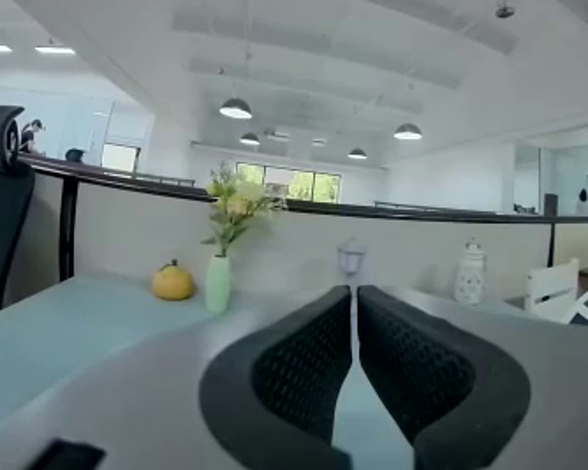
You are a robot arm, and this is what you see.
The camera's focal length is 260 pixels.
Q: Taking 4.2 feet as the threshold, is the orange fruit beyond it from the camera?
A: Nope.
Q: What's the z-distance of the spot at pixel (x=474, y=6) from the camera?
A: 6.7 feet.
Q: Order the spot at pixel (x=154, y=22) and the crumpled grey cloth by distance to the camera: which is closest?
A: Not in this picture.
